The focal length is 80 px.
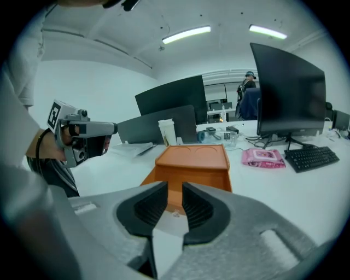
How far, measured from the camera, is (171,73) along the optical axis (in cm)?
280.8

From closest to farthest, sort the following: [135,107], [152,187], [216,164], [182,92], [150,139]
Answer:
[152,187]
[216,164]
[182,92]
[150,139]
[135,107]

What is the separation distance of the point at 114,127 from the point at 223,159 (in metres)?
0.303

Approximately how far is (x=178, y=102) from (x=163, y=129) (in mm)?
321

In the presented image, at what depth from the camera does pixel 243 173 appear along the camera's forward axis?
23.2 cm

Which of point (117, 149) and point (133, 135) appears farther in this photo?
point (133, 135)

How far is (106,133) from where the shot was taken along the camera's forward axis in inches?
5.41

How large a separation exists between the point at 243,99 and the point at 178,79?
9.156ft

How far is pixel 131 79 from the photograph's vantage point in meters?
1.883

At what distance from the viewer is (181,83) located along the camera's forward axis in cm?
56.1

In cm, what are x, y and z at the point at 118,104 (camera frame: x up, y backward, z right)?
(80.0, -155.8, -129.6)

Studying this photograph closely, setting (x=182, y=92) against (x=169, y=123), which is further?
(x=182, y=92)

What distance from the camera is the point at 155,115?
0.564 meters

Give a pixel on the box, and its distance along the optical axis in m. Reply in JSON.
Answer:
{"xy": [194, 155], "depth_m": 0.298}

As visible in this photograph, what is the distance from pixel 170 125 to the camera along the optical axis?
448mm

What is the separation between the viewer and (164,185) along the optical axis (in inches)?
3.71

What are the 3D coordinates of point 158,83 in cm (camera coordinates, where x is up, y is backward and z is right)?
(242.1, -311.3, -73.1)

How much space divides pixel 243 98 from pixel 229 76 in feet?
7.963
